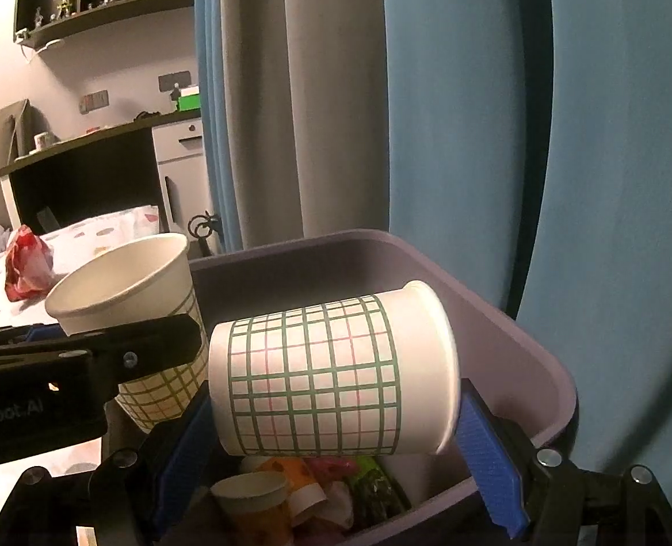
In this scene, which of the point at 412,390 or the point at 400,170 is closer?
the point at 412,390

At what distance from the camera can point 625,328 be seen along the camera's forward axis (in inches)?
4.80

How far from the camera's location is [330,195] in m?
0.345

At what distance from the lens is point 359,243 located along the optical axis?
314mm

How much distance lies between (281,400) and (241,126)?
37.5cm

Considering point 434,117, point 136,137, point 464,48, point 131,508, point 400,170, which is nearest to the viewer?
point 131,508

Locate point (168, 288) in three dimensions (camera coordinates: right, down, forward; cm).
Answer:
(-6.9, 0.6, 13.5)

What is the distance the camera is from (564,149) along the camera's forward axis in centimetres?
14.2

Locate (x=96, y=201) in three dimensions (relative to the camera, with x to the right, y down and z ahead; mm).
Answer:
(-1070, -339, 1314)

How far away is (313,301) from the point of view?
0.317 meters

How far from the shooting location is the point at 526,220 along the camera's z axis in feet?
0.624

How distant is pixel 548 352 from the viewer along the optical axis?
0.174 m

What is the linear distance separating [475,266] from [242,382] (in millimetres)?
178

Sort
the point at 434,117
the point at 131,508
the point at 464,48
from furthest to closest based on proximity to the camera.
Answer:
the point at 434,117, the point at 464,48, the point at 131,508

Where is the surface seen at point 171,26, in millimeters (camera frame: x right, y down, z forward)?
(-839, -1287, 1359)

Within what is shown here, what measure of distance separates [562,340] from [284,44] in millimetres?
386

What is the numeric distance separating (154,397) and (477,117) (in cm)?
22.6

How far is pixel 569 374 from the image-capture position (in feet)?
0.517

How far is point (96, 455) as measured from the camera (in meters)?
0.154

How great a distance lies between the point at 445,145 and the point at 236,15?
305 mm

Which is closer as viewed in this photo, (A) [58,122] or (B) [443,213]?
(B) [443,213]

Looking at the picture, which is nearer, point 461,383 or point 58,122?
point 461,383

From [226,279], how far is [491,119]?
8.78 inches
